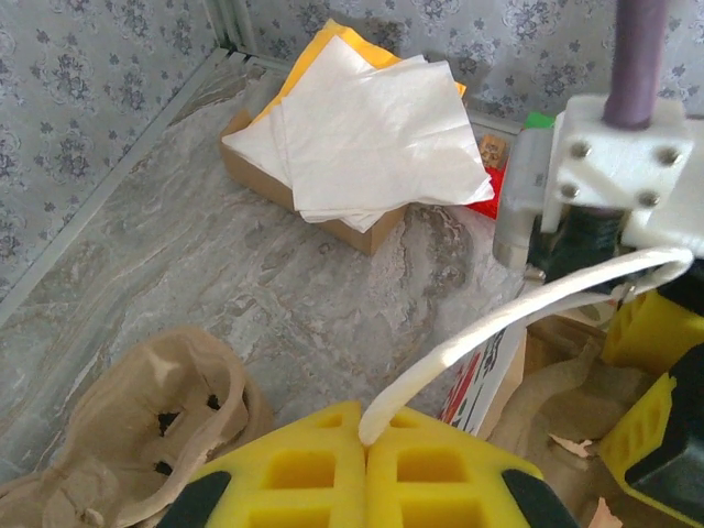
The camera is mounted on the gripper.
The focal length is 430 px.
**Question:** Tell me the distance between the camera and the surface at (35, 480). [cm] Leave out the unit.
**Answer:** 24.1

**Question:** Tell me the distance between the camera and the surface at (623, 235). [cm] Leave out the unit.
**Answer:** 9.2

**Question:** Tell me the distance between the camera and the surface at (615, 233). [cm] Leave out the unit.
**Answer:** 9.1

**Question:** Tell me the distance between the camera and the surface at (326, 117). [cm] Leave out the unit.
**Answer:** 49.8

